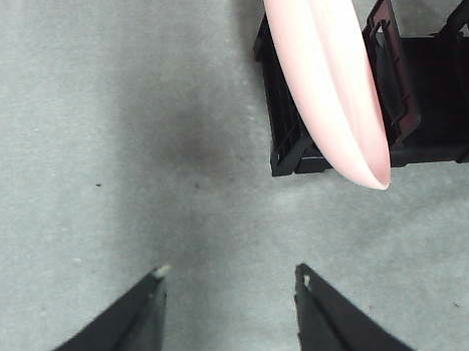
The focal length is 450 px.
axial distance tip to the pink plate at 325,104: 12.1cm
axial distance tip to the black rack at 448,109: 27.2cm
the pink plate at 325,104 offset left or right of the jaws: Right: 4.6cm
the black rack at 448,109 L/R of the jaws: Right
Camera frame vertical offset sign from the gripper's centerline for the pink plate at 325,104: Up
